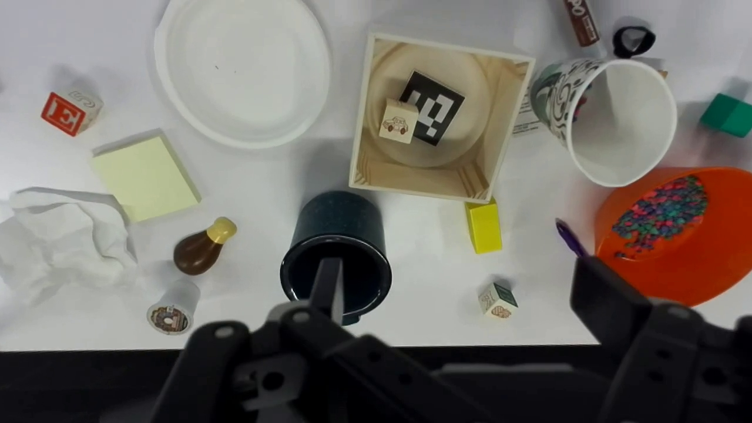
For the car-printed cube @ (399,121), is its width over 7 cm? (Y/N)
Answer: N
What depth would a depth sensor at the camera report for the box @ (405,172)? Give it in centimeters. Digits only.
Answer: 42.3
